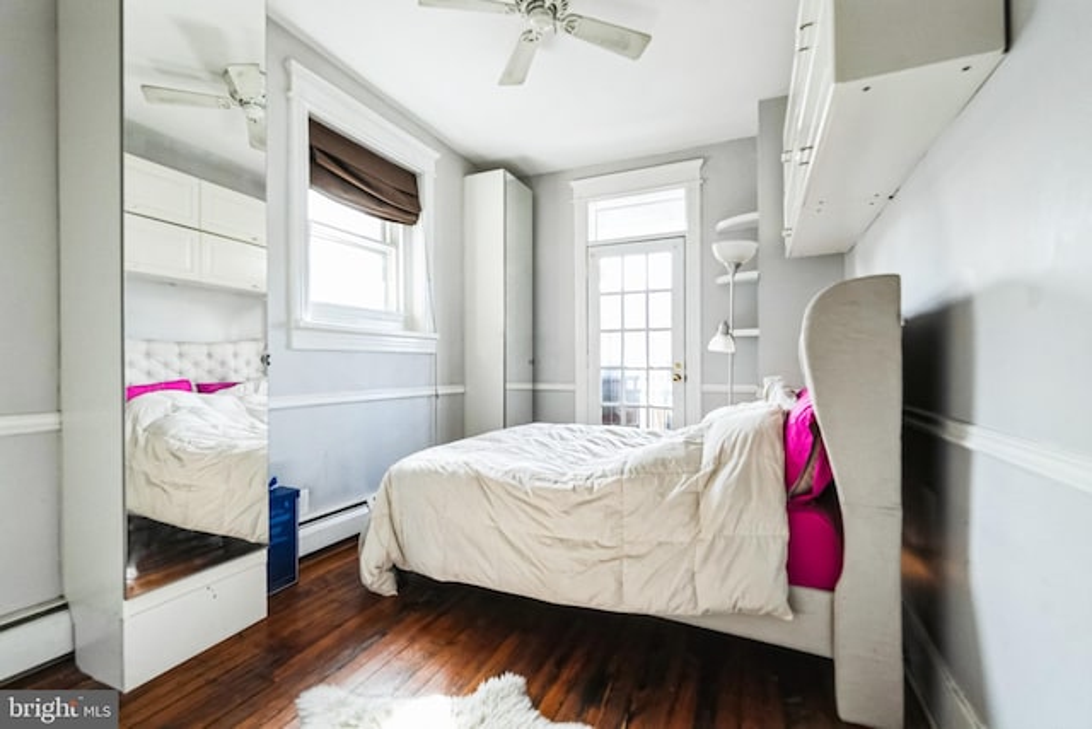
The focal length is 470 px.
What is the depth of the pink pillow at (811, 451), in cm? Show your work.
Edges: (798, 392), (818, 496)
True size ≈ 32.1 cm
Size in the image = √((818 - 798)² + (496 - 392)²) = 106 px
Distance = focal length · true size / size in the image = 470 · 32.1 / 106 = 142.3 cm
